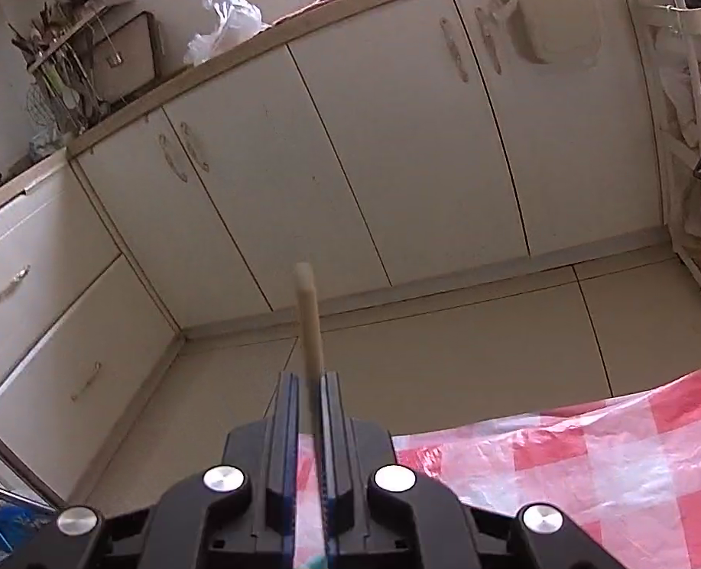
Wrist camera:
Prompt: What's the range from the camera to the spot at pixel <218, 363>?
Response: Roughly 137.8 centimetres from the viewpoint.

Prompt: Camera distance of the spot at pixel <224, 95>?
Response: That's 100.8 centimetres.

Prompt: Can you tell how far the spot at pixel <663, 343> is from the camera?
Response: Somewhere near 82.1 centimetres.

